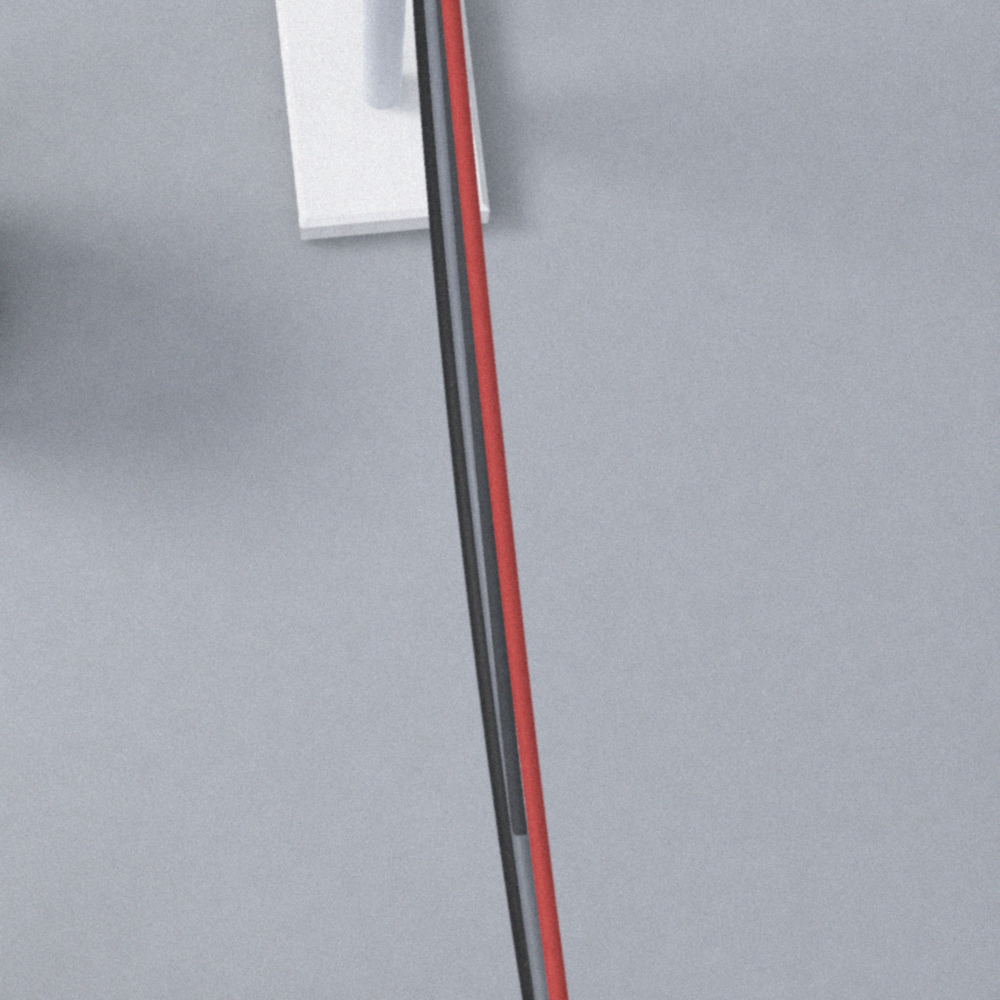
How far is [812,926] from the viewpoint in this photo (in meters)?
0.889

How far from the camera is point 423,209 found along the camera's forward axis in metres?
0.920

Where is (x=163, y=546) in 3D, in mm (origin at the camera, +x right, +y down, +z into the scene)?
(-98, 13, 906)

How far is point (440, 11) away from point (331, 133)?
0.921 feet

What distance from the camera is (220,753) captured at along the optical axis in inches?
35.13

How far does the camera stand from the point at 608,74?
0.949 meters

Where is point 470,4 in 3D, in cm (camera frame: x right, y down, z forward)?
(-0.9, -15.1, 95.2)

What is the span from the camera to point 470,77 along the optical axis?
93.1 centimetres

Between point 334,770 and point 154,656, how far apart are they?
0.202 ft

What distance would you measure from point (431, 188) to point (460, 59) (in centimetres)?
8.8

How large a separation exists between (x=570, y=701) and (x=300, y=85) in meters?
0.199

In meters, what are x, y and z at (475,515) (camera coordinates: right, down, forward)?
(-0.005, 0.003, 0.690)

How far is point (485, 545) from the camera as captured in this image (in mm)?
669

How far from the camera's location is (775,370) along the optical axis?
928 millimetres

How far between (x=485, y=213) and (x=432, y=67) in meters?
0.243

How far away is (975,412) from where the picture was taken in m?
0.928

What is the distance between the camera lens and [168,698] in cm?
89.5

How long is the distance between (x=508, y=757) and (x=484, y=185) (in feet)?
0.966
